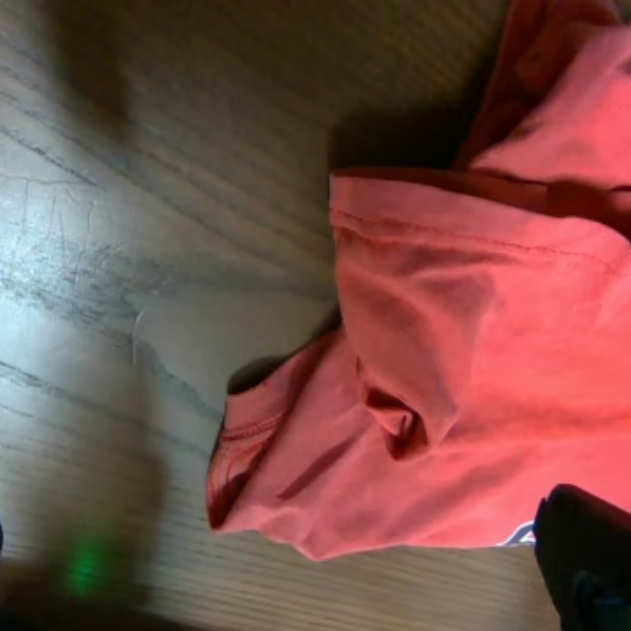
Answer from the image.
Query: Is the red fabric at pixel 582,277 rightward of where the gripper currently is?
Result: yes
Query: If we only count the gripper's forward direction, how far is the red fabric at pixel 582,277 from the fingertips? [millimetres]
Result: 113 mm more.
